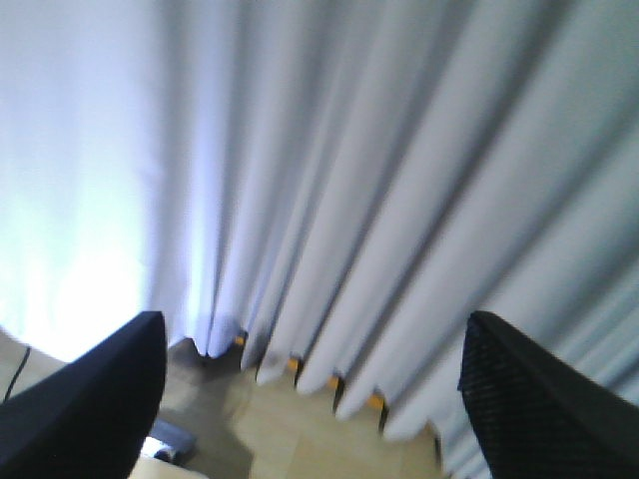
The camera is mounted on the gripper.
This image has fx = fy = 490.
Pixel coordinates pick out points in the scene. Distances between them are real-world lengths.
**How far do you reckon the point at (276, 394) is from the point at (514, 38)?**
~92.2 centimetres

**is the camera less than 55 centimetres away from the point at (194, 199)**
no

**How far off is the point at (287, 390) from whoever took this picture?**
~119.9 centimetres

